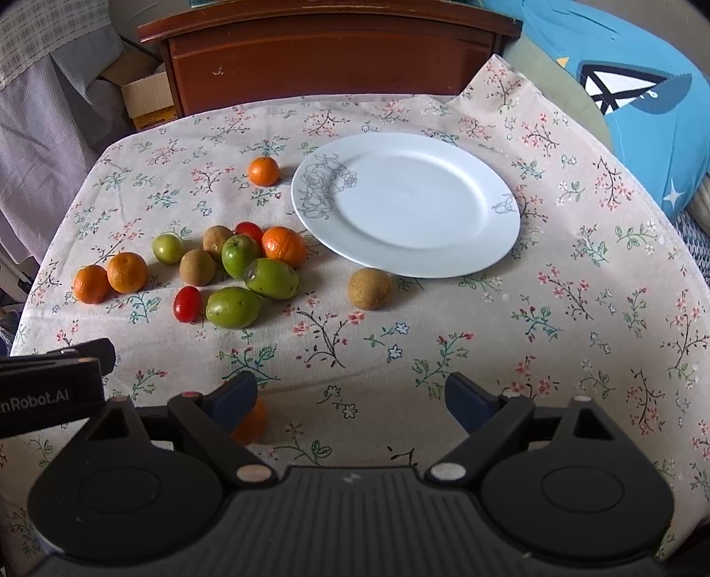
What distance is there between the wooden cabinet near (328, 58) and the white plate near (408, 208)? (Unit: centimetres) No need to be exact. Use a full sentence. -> Taking depth into account, the wooden cabinet near (328, 58) and the white plate near (408, 208) are 25 cm apart.
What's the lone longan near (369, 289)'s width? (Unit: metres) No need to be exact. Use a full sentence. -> Edge to edge, the lone longan near (369, 289) spans 0.03 m.
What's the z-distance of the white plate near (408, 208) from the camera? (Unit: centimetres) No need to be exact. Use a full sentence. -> Relative to the camera, the white plate near (408, 208) sits at a depth of 28 cm.
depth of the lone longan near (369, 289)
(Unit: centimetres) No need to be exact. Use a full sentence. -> The lone longan near (369, 289) sits 21 cm from the camera.
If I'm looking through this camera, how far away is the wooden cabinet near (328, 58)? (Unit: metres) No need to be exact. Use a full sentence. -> The wooden cabinet near (328, 58) is at a depth of 0.34 m.
